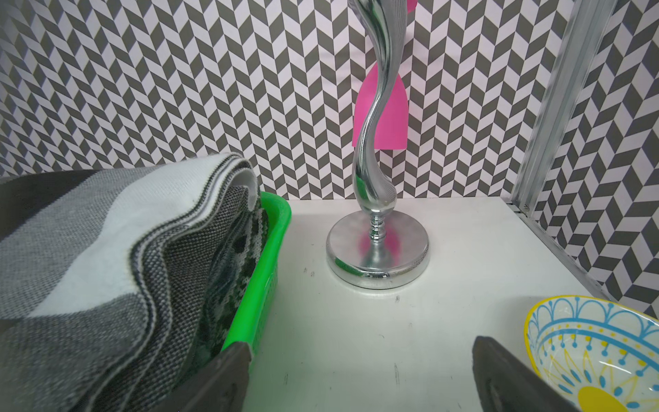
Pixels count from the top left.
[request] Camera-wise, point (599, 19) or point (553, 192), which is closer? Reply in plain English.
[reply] That would be point (599, 19).
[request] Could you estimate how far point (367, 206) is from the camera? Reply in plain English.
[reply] Looks like 28.7 centimetres.
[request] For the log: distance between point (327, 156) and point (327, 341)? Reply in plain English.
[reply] Somewhere around 30.7 centimetres.
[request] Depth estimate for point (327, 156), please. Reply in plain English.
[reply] It's 44.8 centimetres away.
